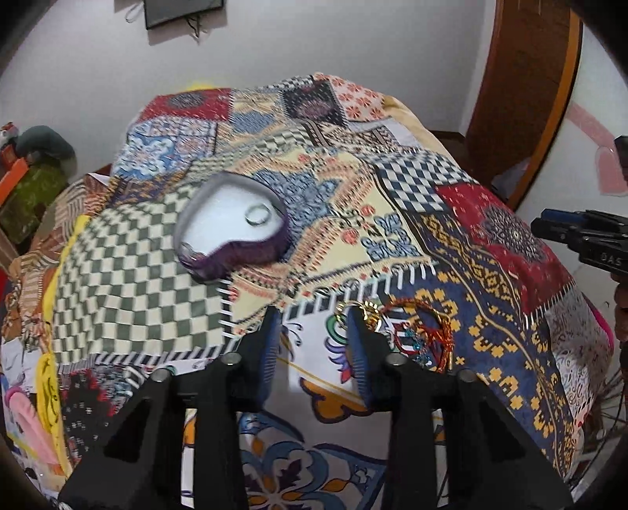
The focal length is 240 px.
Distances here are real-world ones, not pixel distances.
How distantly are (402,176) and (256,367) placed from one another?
0.855ft

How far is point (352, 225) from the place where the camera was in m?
0.20

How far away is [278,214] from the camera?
20.0 cm

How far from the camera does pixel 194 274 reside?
0.635 ft

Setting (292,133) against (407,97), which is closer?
(292,133)

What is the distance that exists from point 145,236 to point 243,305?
0.13m

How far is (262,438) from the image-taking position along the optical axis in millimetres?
95

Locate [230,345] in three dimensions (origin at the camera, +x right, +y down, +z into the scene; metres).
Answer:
(-0.059, 0.065, 0.154)

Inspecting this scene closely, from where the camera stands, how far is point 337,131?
0.41 metres

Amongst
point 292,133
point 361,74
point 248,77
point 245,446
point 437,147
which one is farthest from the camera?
point 361,74

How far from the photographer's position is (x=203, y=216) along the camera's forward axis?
0.674ft

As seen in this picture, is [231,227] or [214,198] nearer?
[231,227]

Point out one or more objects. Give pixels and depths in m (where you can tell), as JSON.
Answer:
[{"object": "silver ring", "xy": [257, 214]}, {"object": "purple heart-shaped jewelry box", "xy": [232, 225], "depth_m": 0.197}, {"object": "bed", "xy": [412, 188], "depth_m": 0.258}]

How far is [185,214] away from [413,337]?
8.28 inches

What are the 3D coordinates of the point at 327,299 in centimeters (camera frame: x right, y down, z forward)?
(0.9, 3.0, 15.2)

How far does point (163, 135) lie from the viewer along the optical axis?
38.7 centimetres

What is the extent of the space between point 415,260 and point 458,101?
7.017 ft

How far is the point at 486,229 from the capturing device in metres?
0.25
